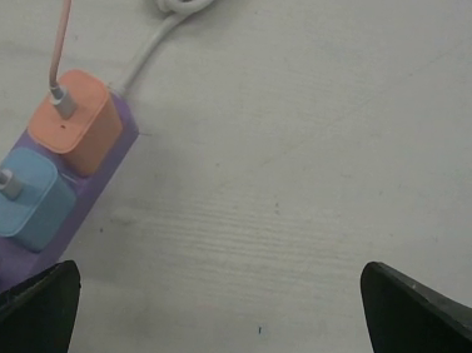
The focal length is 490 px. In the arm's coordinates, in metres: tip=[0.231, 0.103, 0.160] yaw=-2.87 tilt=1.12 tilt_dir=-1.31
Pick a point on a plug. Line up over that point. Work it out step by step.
Plug: at (29, 214)
Where the gripper would land: (218, 306)
Error right in the image ≈ -0.090 m
Error up in the image ≈ 0.039 m
Image right, in the arm's axes = (cos(yaw), sin(yaw)) = (cos(-2.87), sin(-2.87)) = (-0.963, -0.268)
Image up, in the arm's axes = (-sin(yaw), cos(yaw)) = (0.268, -0.963)
Move = error right · image right + error up · image up = -0.090 · (-0.963, -0.268) + 0.039 · (0.268, -0.963) = (0.097, -0.013) m
Target = tip + move = (0.231, 0.103) + (0.097, -0.013) = (0.328, 0.090) m
Distance to move = √(0.097² + (-0.013)²) = 0.098 m
Lined up before moving (within 0.02 m)? 0.098 ≥ 0.02, so no
